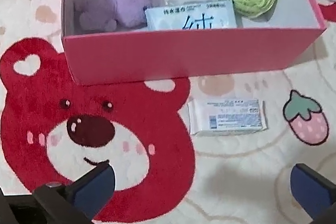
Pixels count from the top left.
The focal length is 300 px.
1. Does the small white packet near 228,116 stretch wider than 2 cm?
yes
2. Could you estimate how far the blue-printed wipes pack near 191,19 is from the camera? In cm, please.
36.3 cm
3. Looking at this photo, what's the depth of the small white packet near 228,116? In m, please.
0.344 m
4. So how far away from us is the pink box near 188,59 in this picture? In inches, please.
12.7 in
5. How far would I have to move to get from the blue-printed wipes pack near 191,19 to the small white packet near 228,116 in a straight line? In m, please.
0.129 m
